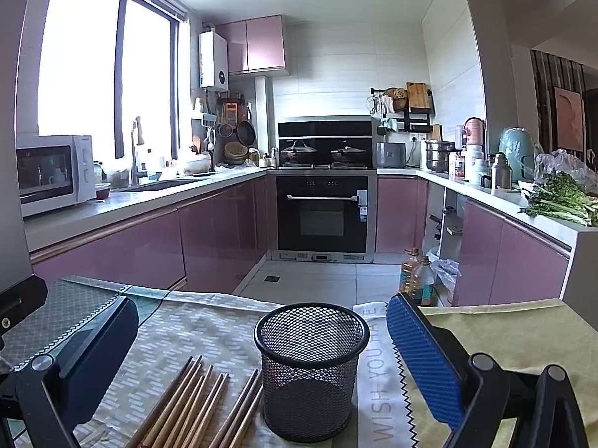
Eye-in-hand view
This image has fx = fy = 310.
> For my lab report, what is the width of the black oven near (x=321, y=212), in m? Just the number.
0.759
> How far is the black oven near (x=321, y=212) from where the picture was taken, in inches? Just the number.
99.7
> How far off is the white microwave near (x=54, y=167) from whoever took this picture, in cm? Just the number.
86.7
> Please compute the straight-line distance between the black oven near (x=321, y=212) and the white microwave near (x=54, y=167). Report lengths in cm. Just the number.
206.5
